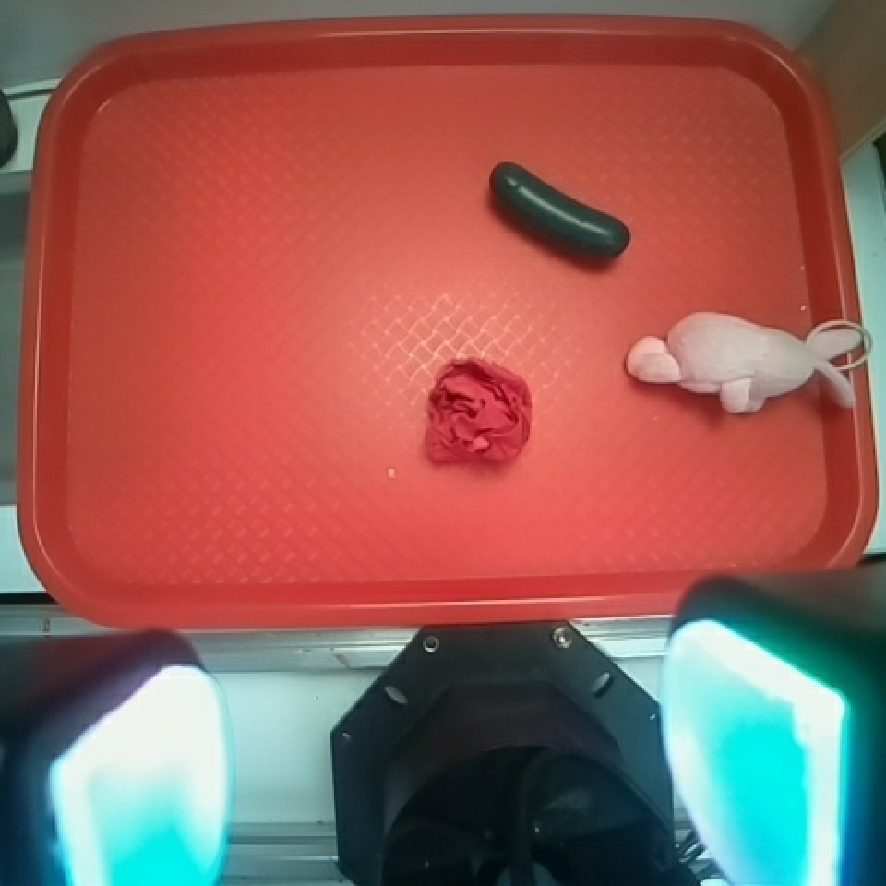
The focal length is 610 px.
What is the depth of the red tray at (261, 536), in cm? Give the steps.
Real span: about 41.4 cm
Edge pixels: (22, 331), (858, 312)
Apparent span = sqrt((858 - 22)^2 + (331 - 312)^2) = 836 px
Depth = focal length * real span / apparent span = 610 * 41.4 / 836 = 30.2 cm
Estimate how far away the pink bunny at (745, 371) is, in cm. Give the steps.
Real span: about 4.2 cm
Edge pixels: (743, 413), (749, 321)
Apparent span = sqrt((749 - 743)^2 + (413 - 321)^2) = 92 px
Depth = focal length * real span / apparent span = 610 * 4.2 / 92 = 27.8 cm
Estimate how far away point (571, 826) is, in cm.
19.7
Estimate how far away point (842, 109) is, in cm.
29.2
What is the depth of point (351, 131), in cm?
31.1
